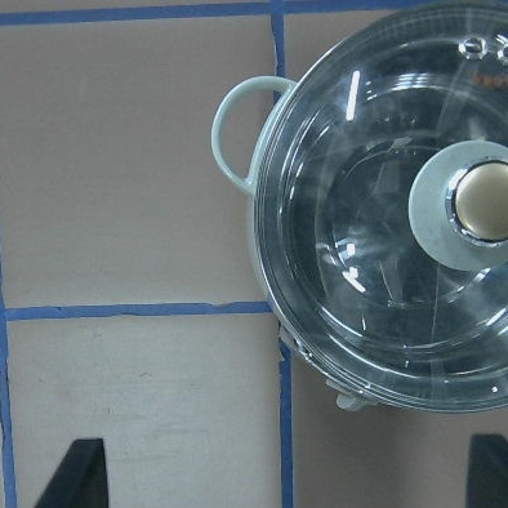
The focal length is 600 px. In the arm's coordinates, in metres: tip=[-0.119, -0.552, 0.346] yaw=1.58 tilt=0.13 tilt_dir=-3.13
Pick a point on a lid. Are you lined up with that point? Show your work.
Lid: at (451, 194)
Where the gripper would land: (267, 324)
Error right in the image: about 0.091 m
Error up in the image: about 0.083 m
Image right, in the arm's axes = (cos(yaw), sin(yaw)) = (cos(1.58), sin(1.58)) = (-0.009, 1.000)
Image up, in the arm's axes = (-sin(yaw), cos(yaw)) = (-1.000, -0.009)
Move = error right * image right + error up * image up = 0.091 * (-0.009, 1.000) + 0.083 * (-1.000, -0.009) = (-0.084, 0.090) m
Target = tip + move = (-0.119, -0.552) + (-0.084, 0.090) = (-0.203, -0.462) m
Length of the move = sqrt((-0.084)^2 + 0.090^2) = 0.123 m
Lined up (within 0.02 m)? 0.123 >= 0.02, so no
